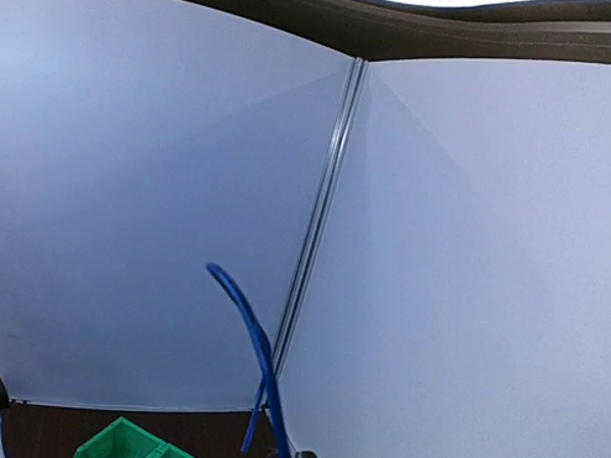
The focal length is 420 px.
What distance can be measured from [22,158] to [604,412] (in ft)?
3.401

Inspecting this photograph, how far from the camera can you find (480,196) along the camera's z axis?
622 millimetres

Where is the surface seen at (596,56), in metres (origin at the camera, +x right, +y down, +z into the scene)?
(1.840, -1.100, 2.053)

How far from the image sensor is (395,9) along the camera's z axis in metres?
2.823

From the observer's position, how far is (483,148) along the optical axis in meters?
0.628

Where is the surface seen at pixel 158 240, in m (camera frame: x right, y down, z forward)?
(-0.318, 0.023, 0.871)

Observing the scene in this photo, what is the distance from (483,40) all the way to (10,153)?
2.986 m

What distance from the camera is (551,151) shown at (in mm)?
514

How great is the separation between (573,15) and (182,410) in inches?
110.32

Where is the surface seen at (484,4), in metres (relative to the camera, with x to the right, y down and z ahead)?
(1.088, -1.357, 2.129)

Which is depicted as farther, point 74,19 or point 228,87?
point 228,87

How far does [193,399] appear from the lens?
3.373 feet

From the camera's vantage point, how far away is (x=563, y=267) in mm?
478

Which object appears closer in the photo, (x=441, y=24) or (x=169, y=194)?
(x=169, y=194)

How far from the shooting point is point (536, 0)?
5.995 feet

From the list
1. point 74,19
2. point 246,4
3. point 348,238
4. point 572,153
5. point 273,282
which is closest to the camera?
point 572,153

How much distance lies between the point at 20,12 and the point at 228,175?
56.8 centimetres

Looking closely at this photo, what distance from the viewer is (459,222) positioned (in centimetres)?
65.4

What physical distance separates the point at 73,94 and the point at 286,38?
464 mm

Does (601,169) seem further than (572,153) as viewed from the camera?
No

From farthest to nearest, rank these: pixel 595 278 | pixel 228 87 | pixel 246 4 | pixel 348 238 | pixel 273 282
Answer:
pixel 246 4 → pixel 273 282 → pixel 348 238 → pixel 228 87 → pixel 595 278

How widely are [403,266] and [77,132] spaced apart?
2.233ft

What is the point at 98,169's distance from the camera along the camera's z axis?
77.1 centimetres
